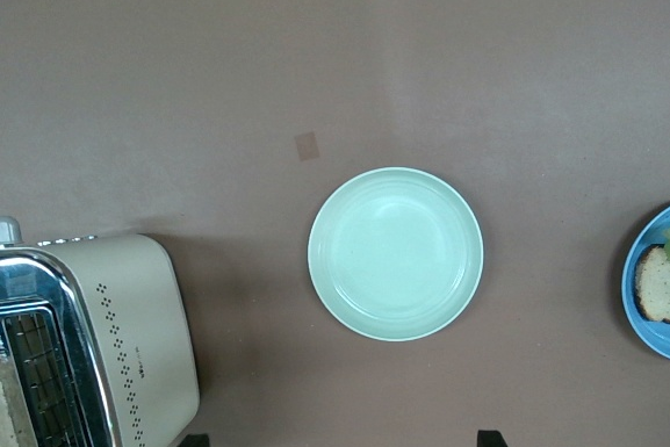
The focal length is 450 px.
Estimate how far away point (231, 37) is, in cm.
50.4
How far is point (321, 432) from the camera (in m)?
0.579
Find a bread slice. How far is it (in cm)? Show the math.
Location: (656, 275)
Edge pixels: (649, 248), (669, 323)
Apparent size = sqrt((669 - 649)**2 + (323 - 248)**2) = 78 px
Physical size ~ 9.2 cm
Distance from the camera = focal length * physical size / apparent size = 450 * 9.2 / 78 = 53.1 cm
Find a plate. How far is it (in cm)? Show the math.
Location: (396, 238)
Edge pixels: (308, 254), (482, 254)
Apparent size = 482 - 308 = 174 px
Physical size ~ 19.9 cm
Distance from the camera = focal length * physical size / apparent size = 450 * 19.9 / 174 = 51.5 cm
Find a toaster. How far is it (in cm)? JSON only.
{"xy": [96, 353], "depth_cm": 38.5}
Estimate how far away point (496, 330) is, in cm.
54.6
